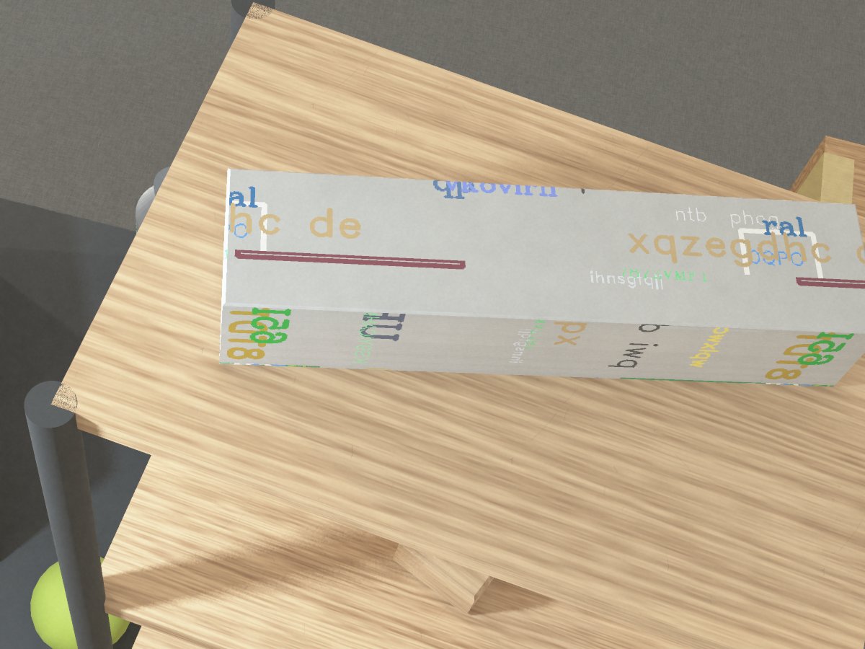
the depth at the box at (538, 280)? The camera is 0.437 meters from the box at (538, 280).
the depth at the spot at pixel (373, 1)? The camera is 2.326 meters from the spot at pixel (373, 1).
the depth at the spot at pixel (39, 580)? The camera is 0.961 meters from the spot at pixel (39, 580).
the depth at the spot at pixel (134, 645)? The camera is 0.791 meters from the spot at pixel (134, 645).
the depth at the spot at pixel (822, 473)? The camera is 0.465 meters from the spot at pixel (822, 473).
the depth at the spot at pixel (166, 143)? The camera is 2.140 meters from the spot at pixel (166, 143).
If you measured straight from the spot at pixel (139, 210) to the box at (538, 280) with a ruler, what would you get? I'd say 0.661 meters.
